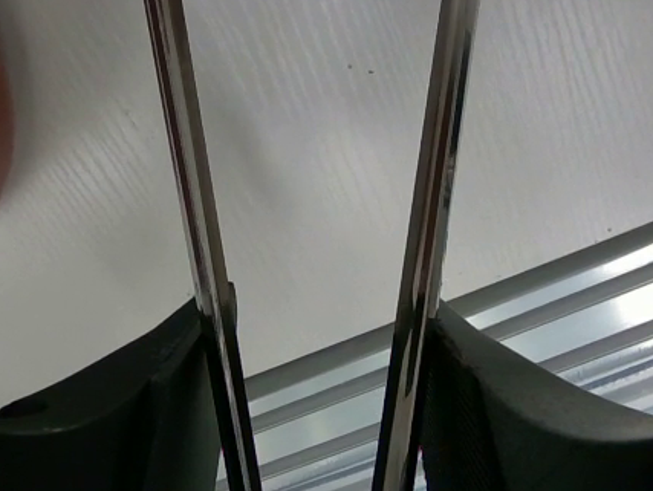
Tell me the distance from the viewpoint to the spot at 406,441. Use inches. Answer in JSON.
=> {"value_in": 4.9}
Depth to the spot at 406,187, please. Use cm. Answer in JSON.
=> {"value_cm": 23.4}
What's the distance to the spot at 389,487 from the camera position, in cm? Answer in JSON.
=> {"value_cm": 12.3}
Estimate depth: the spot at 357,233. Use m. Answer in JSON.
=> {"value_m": 0.242}
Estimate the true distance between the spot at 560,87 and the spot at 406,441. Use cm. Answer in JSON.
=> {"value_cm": 15.2}
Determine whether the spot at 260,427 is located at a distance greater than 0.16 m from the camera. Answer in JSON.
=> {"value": true}
